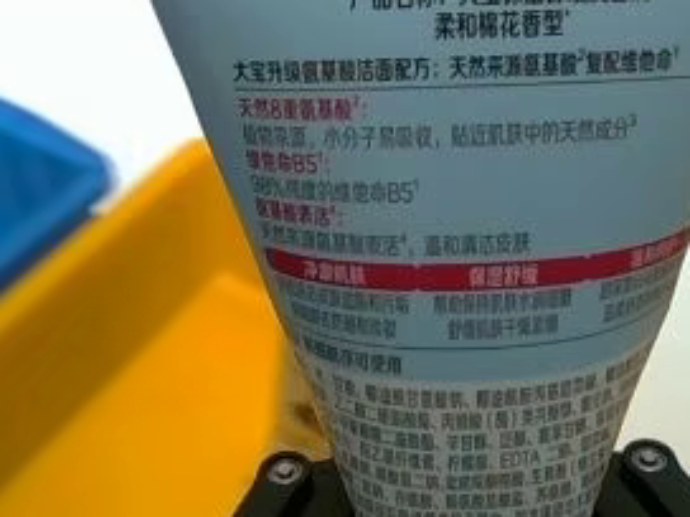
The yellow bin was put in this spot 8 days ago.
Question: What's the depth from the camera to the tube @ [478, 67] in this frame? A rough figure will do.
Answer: 3 in.

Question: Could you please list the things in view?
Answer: A printed tube, a yellow bin, a blue object and black gripper parts

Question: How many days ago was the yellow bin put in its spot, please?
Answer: The yellow bin was put there 8 days ago.

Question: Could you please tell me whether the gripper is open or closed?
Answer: The gripper appears to be open, with its two black fingers spread apart.

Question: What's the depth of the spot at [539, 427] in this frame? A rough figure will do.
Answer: 4 in.

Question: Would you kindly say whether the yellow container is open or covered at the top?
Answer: Open at the top

